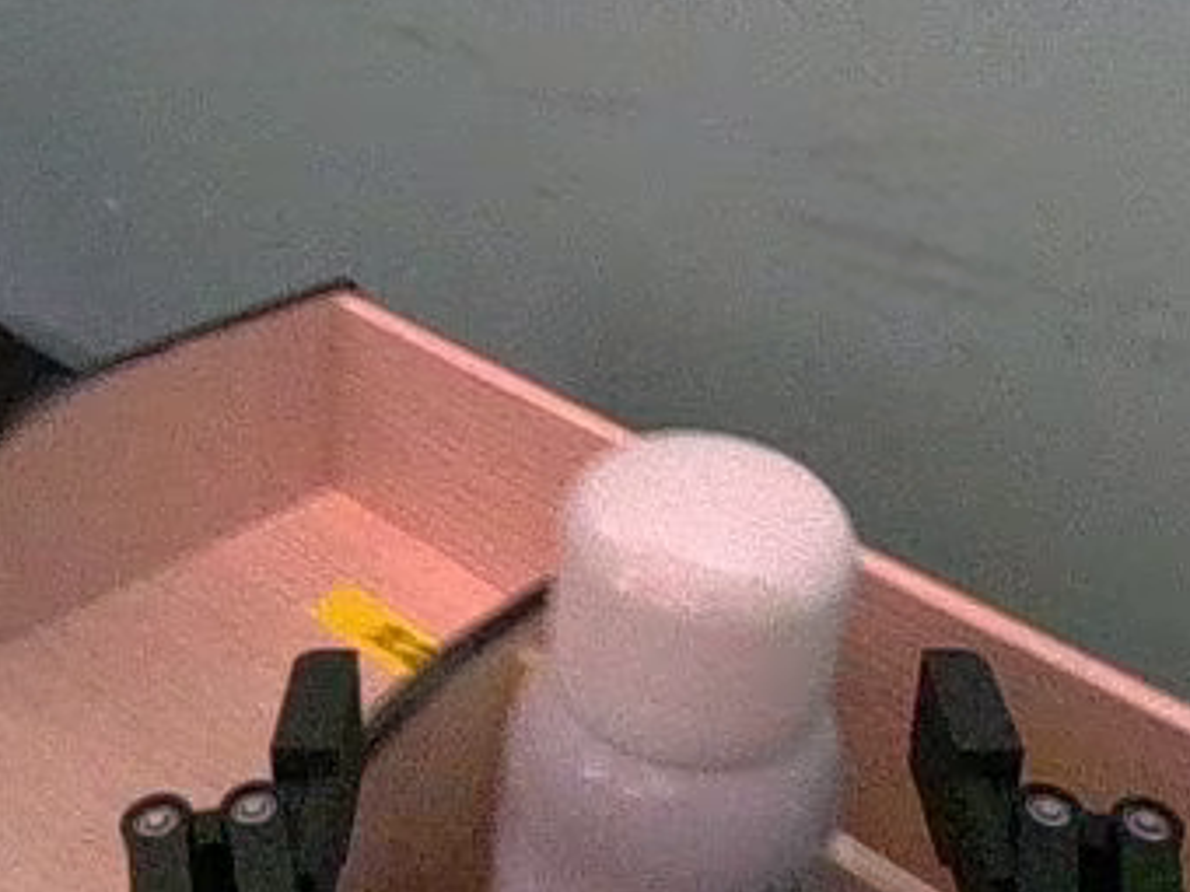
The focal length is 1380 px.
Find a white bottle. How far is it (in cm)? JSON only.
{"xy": [673, 746], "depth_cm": 15.9}
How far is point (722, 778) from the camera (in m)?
0.16
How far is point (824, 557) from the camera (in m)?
0.16
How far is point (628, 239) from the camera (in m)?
0.37
